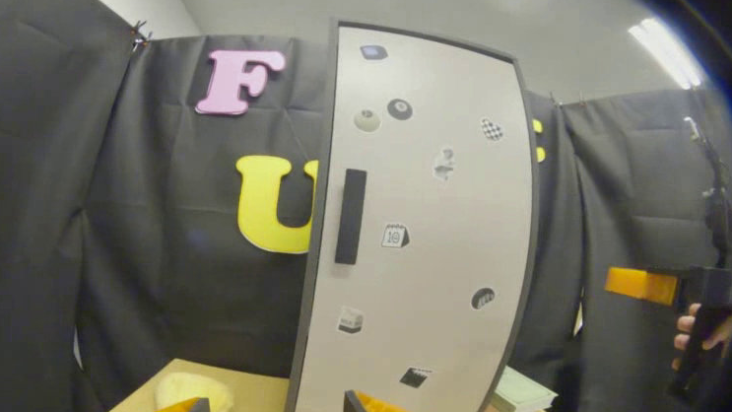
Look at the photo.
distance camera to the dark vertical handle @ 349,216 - 461 mm.
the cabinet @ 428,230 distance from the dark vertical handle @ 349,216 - 133 mm.
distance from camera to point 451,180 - 517 mm.
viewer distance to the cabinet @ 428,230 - 499 mm.
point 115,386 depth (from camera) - 653 mm.
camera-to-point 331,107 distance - 494 mm.
